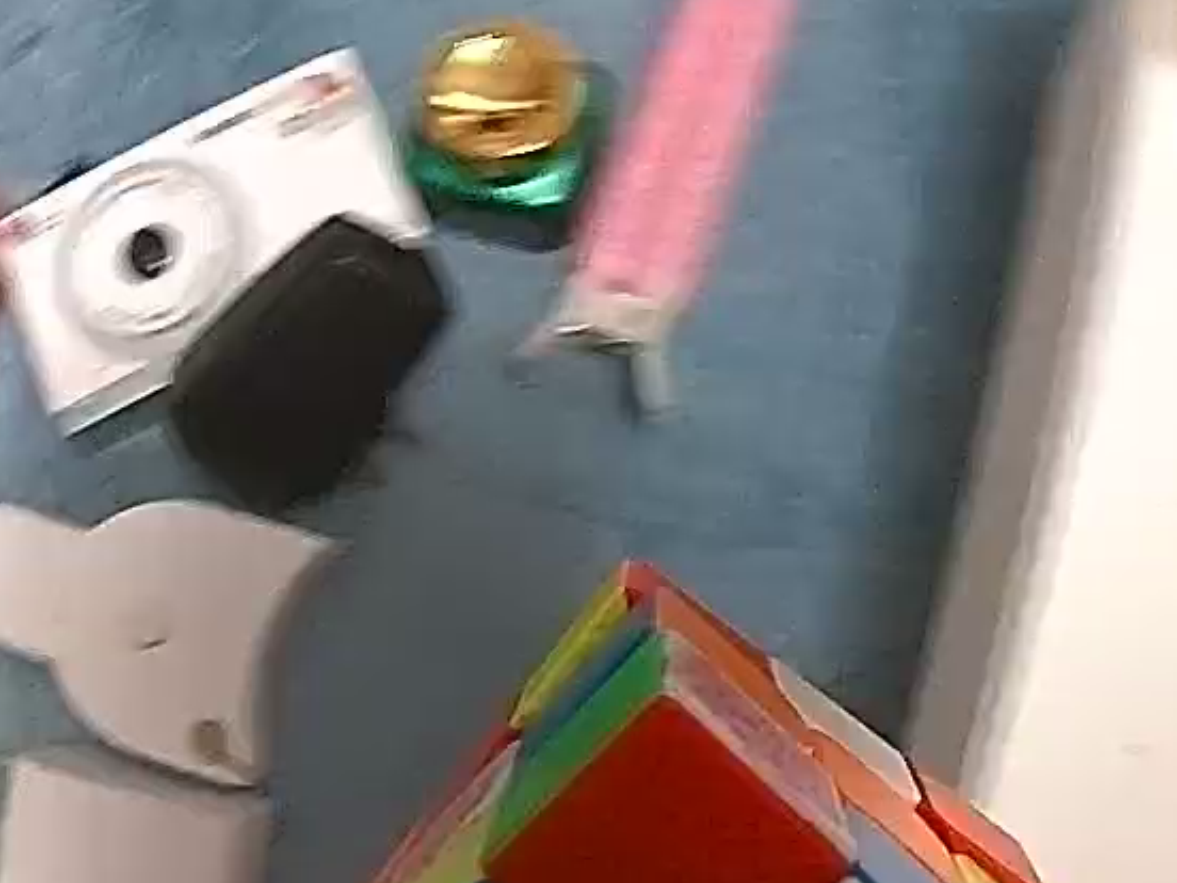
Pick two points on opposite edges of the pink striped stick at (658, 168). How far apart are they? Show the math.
True size ≈ 2.8 cm
Endpoints: (610, 150), (734, 197)
Size in pixels = √((734 - 610)² + (197 - 150)²) = 133 px
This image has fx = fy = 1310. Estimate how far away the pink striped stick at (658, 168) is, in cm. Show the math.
Depth = focal length × true size / size in pixels = 1310 × 2.8 / 133 = 27.6 cm
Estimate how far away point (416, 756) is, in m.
0.275
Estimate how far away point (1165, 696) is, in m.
0.276
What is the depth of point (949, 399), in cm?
27.9
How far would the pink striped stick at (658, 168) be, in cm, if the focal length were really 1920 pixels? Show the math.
Depth = focal length × true size / size in pixels = 1920 × 2.8 / 133 = 40.4 cm
